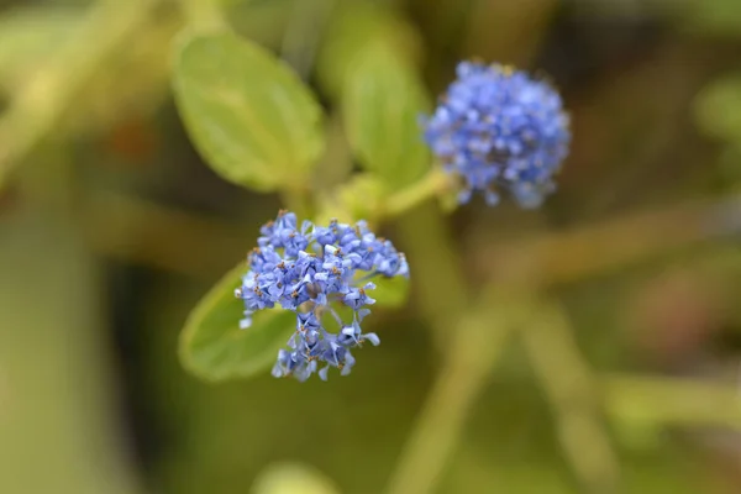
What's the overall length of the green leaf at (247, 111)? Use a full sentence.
The length of the green leaf at (247, 111) is about 25 mm.
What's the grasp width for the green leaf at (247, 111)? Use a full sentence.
A gripper closing on the green leaf at (247, 111) needs an opening of about 16 mm.
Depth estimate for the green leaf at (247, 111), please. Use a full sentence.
Relative to the camera, the green leaf at (247, 111) sits at a depth of 176 mm.
